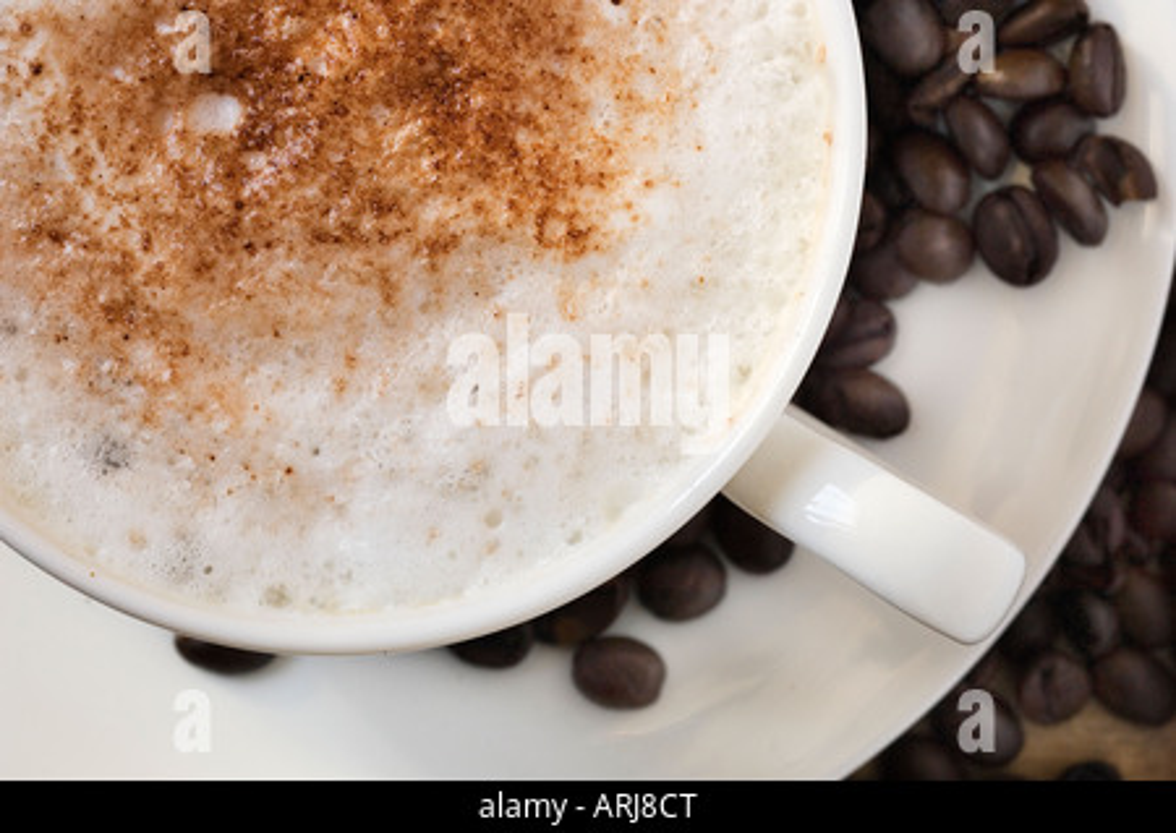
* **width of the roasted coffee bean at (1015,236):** 1 cm
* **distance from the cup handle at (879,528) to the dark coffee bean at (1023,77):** 7 cm
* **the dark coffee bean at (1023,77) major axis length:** 1 cm
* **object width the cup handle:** 1 cm
